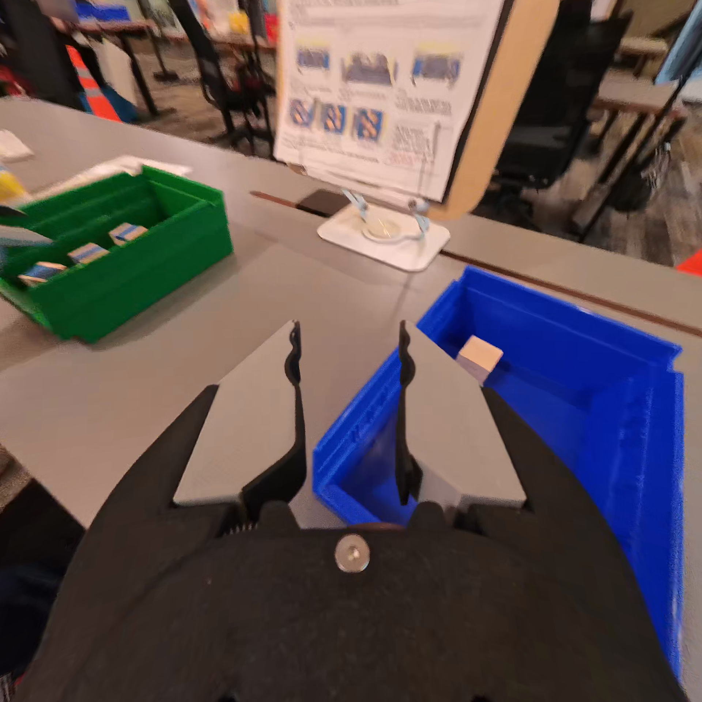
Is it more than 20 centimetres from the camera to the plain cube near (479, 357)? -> Yes
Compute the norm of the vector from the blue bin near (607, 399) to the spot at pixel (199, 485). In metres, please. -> 0.412 metres
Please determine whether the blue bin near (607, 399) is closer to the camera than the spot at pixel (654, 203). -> Yes
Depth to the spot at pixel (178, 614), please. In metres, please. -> 0.043 metres
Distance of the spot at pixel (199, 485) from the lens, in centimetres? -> 6.4 centimetres
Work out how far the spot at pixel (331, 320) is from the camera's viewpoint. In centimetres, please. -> 43.3 centimetres
